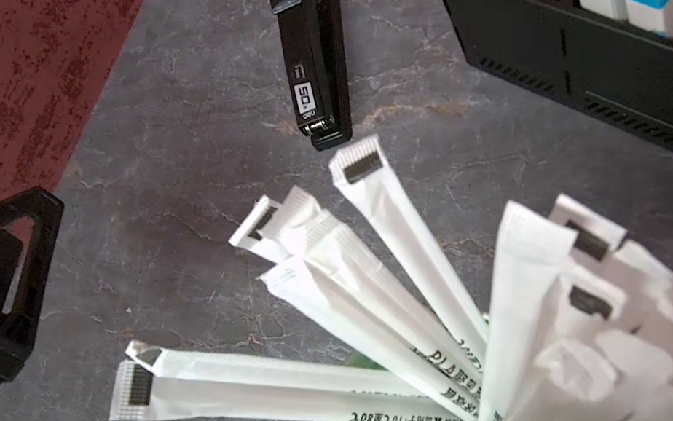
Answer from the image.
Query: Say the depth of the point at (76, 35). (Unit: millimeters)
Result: about 597 millimeters
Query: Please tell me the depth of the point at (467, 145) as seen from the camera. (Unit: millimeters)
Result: about 344 millimeters
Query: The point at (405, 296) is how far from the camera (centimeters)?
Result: about 14.5 centimeters
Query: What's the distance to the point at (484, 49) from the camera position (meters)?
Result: about 0.327 meters
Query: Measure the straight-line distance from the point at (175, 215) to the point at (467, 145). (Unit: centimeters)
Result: about 26.0 centimeters
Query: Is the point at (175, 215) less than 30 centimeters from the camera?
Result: no
